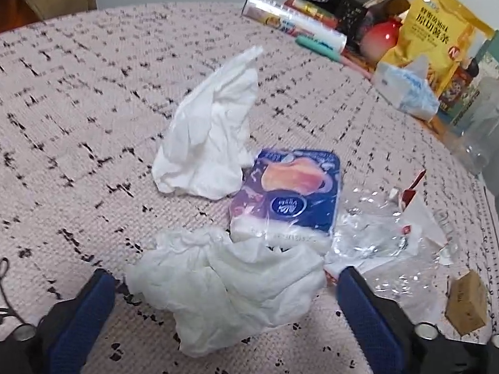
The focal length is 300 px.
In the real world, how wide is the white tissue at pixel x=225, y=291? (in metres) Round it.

0.07

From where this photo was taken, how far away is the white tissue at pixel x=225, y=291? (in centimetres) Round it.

11

